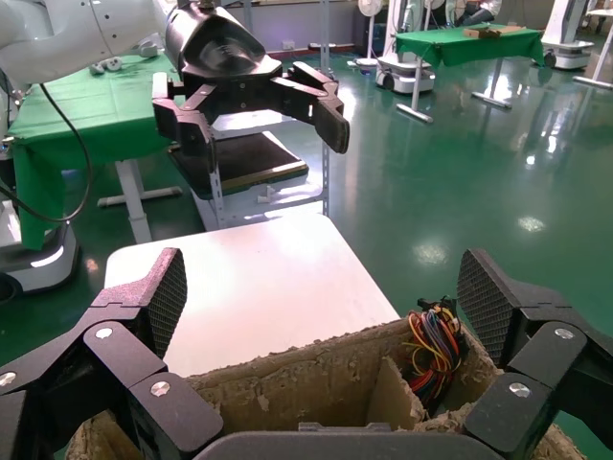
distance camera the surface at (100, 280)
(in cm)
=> Roughly 189.4cm
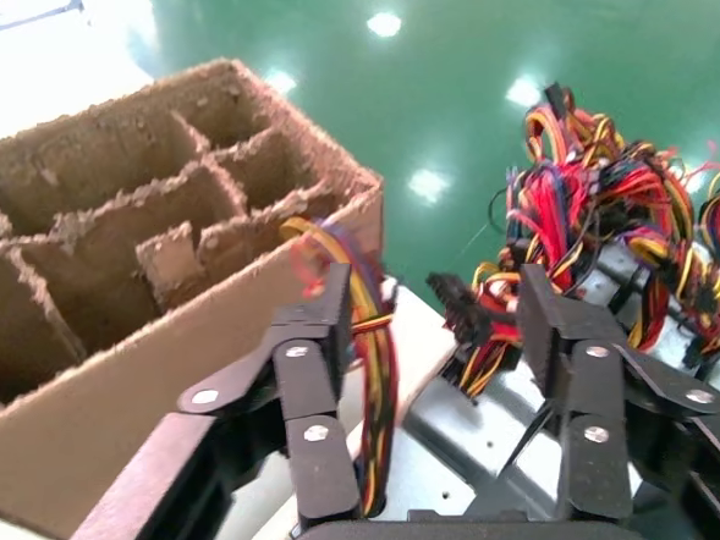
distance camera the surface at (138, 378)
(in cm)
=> Roughly 41.3cm
